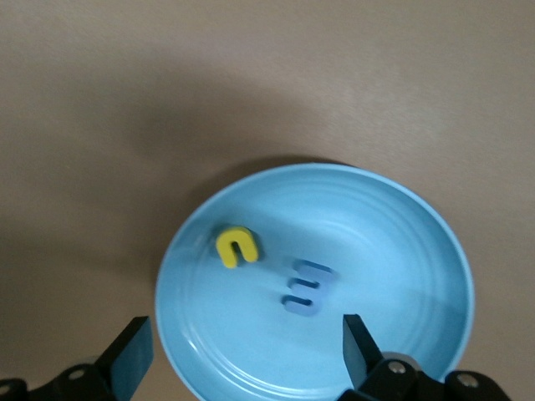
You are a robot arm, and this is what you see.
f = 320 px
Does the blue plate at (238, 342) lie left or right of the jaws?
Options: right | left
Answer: left
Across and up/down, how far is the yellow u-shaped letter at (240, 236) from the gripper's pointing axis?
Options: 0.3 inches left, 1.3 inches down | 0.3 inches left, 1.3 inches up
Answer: 0.3 inches left, 1.3 inches up
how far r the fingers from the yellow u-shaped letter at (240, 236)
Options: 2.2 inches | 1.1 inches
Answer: 2.2 inches
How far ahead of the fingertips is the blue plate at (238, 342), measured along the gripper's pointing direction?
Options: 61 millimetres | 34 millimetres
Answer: 61 millimetres
